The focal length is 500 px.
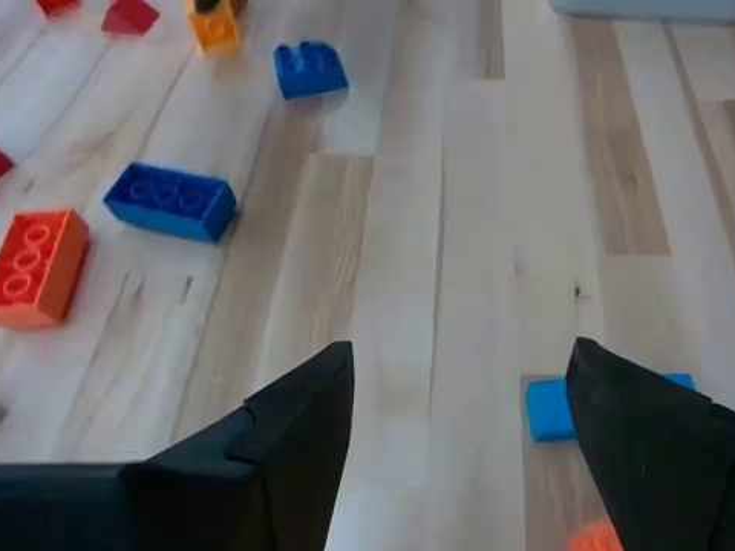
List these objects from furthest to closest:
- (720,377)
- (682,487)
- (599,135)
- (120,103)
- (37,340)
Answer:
1. (120,103)
2. (599,135)
3. (37,340)
4. (720,377)
5. (682,487)

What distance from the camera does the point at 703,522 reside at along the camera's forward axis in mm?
59

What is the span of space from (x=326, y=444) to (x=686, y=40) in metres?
0.439

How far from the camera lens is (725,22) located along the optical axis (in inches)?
14.71

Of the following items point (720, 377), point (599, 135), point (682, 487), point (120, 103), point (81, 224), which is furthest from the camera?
point (120, 103)

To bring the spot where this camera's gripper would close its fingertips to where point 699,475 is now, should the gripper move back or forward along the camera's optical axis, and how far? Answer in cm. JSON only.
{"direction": "back", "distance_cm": 4.8}

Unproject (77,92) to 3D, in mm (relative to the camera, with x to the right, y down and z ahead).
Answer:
(-213, -135, 386)

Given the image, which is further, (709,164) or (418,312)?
(709,164)

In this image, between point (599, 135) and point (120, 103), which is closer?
point (599, 135)

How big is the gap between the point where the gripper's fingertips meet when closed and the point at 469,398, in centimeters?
13.6

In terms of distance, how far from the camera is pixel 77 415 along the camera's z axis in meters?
0.250

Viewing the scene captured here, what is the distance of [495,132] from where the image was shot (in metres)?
0.329

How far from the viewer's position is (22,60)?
41.2 cm

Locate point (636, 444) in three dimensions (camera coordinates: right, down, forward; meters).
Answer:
(0.042, 0.027, 0.074)

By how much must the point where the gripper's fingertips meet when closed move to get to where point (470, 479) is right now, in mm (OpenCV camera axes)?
(26, 71, 107)

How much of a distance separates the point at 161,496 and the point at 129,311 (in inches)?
10.35

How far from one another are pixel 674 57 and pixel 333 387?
1.337 feet

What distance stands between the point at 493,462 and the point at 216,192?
211 millimetres

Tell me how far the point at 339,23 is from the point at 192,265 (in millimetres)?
244

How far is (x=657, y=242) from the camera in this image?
0.891 feet

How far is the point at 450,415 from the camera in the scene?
23.1cm

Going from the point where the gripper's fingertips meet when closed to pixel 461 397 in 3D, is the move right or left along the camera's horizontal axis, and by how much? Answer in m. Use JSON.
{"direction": "right", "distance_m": 0.026}

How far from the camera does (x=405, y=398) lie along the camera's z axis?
9.37 inches

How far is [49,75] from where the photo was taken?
400 millimetres

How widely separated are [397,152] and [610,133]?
144mm

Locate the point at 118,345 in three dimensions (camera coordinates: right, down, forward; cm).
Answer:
(-12.9, 3.6, 26.9)

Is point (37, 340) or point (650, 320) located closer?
point (650, 320)
